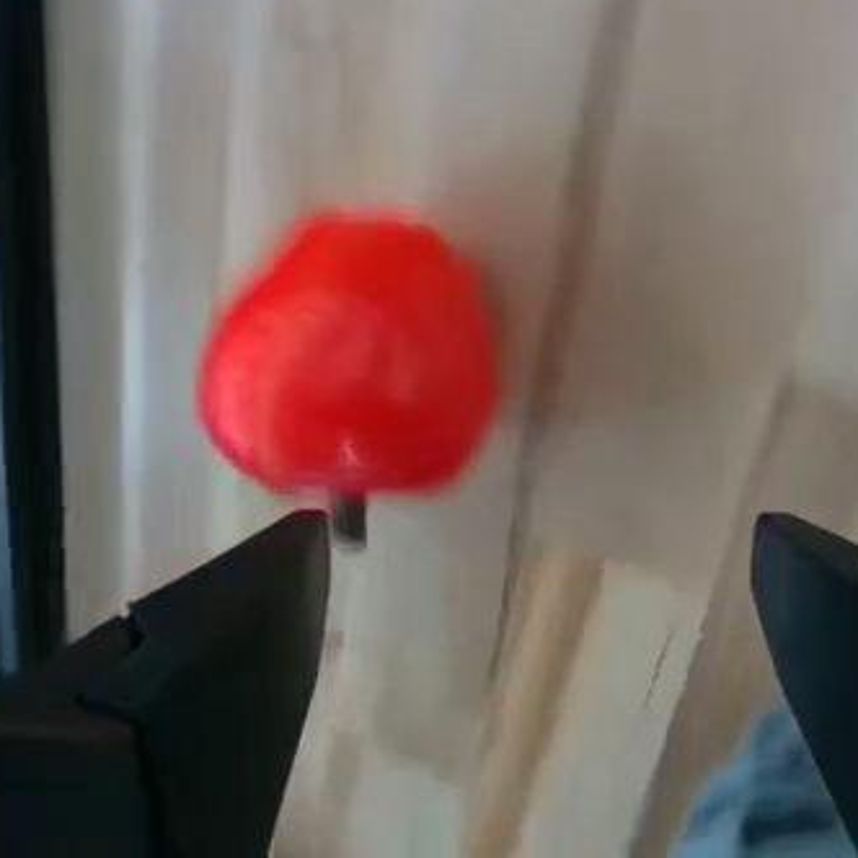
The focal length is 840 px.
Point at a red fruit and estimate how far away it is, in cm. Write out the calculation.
Location: (347, 363)
Opposite edges: (205, 354), (492, 354)
Apparent span = 492 - 205 = 287 px
True span ~ 5.4 cm
Depth = focal length * true span / apparent span = 840 * 5.4 / 287 = 15.8 cm
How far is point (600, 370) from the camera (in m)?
0.180
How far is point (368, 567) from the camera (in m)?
0.218
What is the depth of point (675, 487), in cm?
18.2
